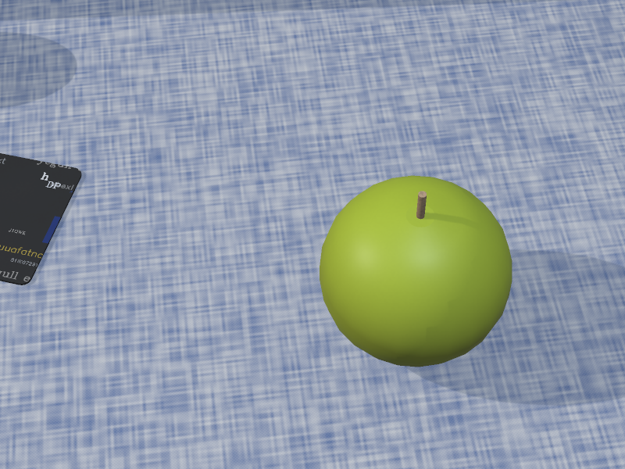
Input: How far is point [500, 229] from me, looking through this camera? Answer in cm. Digits only.
Output: 38.7
Input: Taking depth into account, what's the distance between point [346, 314] and point [343, 366]? Answer in cm. Digits only.
Output: 3.3
Input: Could you estimate how far point [573, 117] is from the camera? Answer in cm. Digits only.
Output: 47.3
Input: Along the viewing direction, how far away is point [95, 44]? Answer in cm. Digits only.
Output: 50.0
Input: Need depth of point [123, 431] from the camera. Answer in cm. Digits only.
Output: 39.2
Input: How far does point [49, 109] lie from the point of view of this shot? Answer in cm. Digits only.
Output: 47.8
Input: Need depth of point [346, 314] from the camera. Answer in cm. Digits only.
Output: 37.9
